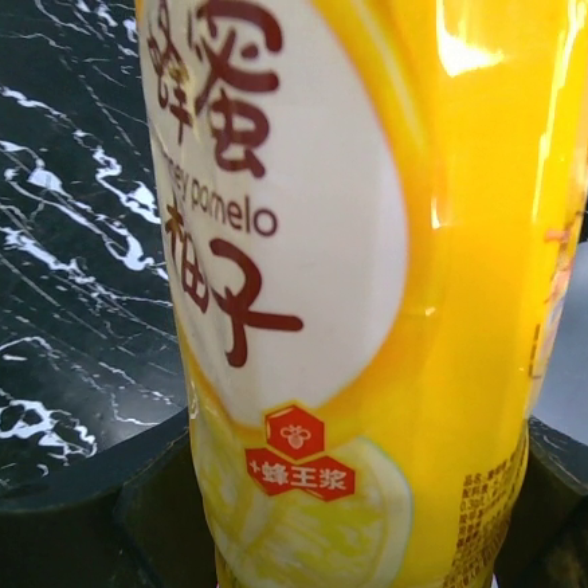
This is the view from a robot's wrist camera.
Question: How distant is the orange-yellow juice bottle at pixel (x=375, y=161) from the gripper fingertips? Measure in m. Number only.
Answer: 0.102

